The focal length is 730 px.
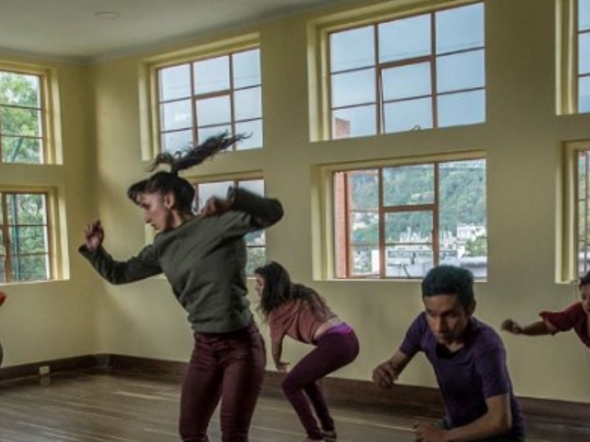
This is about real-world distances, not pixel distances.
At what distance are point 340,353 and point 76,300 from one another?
3.37 m

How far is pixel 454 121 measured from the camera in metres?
4.52

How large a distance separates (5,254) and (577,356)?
4.35m

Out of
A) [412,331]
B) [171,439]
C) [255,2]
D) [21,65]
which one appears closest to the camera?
[412,331]

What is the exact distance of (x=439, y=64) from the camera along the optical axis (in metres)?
4.59

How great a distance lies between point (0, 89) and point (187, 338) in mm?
2520

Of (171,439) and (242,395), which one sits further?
(171,439)

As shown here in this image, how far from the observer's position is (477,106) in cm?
442

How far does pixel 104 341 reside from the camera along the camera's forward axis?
6.28 metres

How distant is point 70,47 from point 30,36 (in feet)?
1.36

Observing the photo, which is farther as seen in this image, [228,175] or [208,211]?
[228,175]

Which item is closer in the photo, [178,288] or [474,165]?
[178,288]

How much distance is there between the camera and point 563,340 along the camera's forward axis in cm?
408

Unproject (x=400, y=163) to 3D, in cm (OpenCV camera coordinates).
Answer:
(69, -37, 473)

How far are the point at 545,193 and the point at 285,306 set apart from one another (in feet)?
5.26

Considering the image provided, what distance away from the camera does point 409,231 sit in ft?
15.6

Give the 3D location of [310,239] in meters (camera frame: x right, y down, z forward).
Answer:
(0.11, 0.13, 5.01)

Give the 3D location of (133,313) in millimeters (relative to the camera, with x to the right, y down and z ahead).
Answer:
(-1341, 766, 6045)

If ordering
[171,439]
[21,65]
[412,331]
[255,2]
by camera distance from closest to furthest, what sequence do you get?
[412,331] < [171,439] < [255,2] < [21,65]

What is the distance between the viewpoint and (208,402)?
8.32 feet

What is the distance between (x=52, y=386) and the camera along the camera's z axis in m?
5.50

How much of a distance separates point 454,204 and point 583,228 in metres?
0.78

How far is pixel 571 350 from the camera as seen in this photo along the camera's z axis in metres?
4.06
